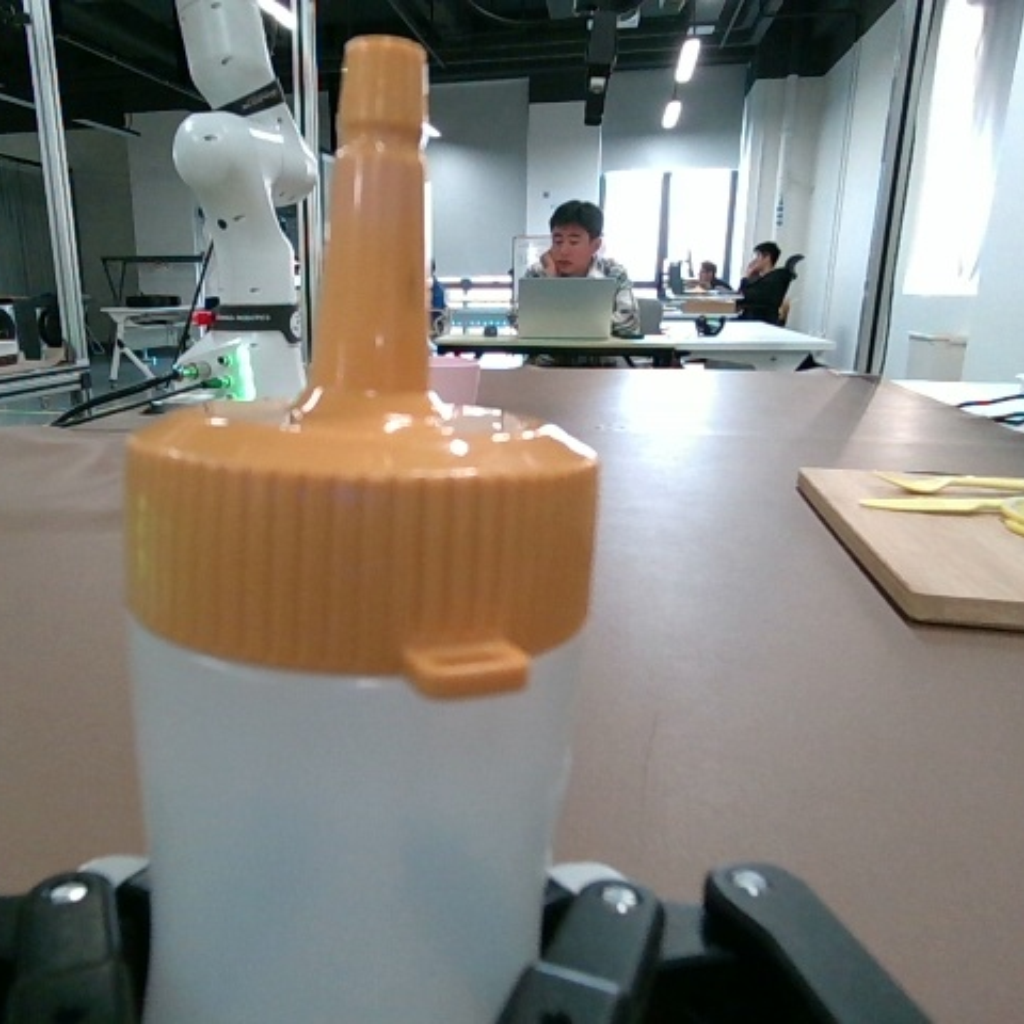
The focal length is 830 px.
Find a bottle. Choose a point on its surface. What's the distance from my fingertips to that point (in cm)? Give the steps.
Where the fingertips would meet: pixel (366, 816), depth ≈ 16.4 cm
Bottle: pixel (365, 638), depth ≈ 6.8 cm
Forward = object depth − fingertip depth = 6.8 − 16.4 = -9.6 cm
Right of the fingertips ≈ 0.6 cm
Down from the fingertips ≈ -5.0 cm
Distance = √(forward² + right² + down²) = √((-9.6)² + 0.6² + (-5.0)²) = 10.8 cm
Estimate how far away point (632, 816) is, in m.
0.279
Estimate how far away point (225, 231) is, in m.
1.127
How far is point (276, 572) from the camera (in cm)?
6.8
